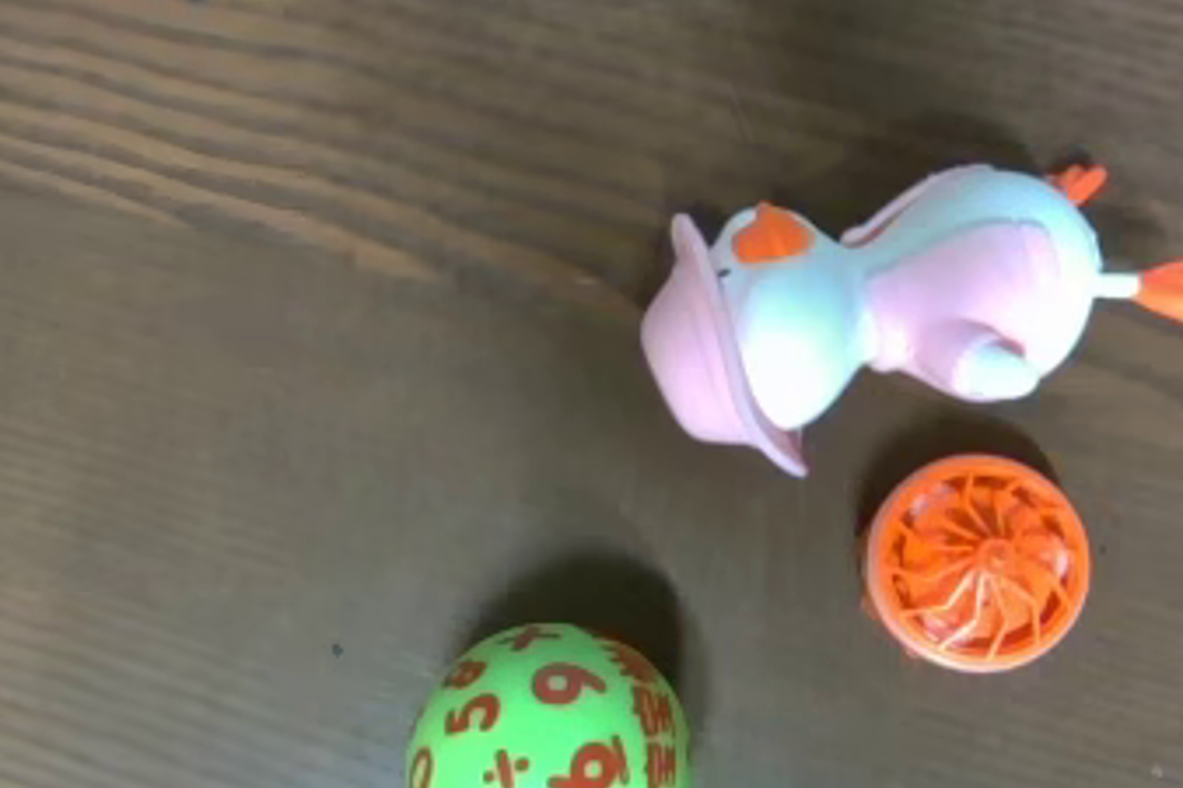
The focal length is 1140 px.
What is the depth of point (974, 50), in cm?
30.4
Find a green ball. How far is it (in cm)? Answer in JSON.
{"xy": [551, 775], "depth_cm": 23.5}
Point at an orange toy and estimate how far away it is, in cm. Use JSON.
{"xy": [978, 544], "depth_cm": 27.0}
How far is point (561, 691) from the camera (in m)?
0.242
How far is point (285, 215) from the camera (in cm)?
31.8
